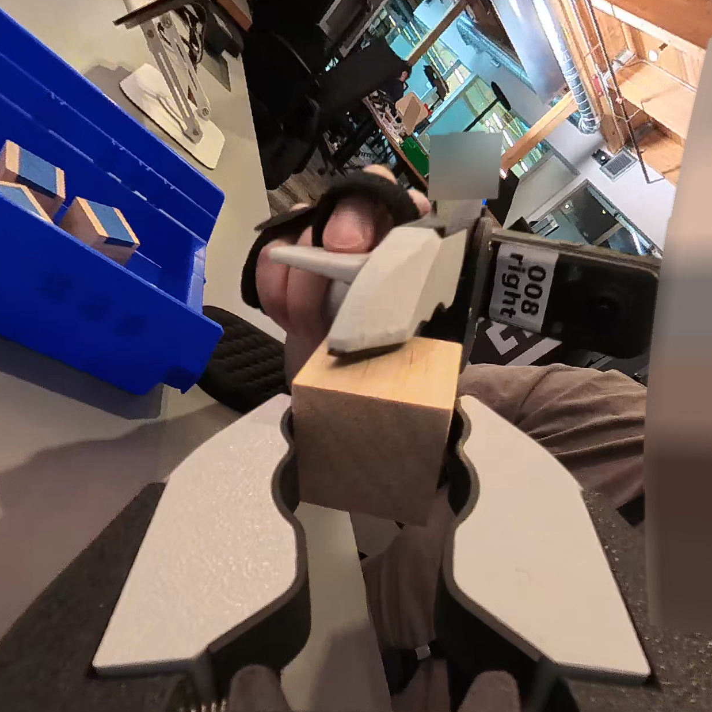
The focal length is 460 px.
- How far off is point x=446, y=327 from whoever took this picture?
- Roughly 212 millimeters.
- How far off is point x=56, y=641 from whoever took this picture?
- Roughly 60 millimeters.
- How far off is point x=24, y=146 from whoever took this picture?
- Roughly 427 millimeters.
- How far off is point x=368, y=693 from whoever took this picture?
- Roughly 330 millimeters.
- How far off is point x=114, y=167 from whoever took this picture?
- Roughly 452 millimeters.
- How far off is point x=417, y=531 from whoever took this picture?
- Roughly 421 millimeters.
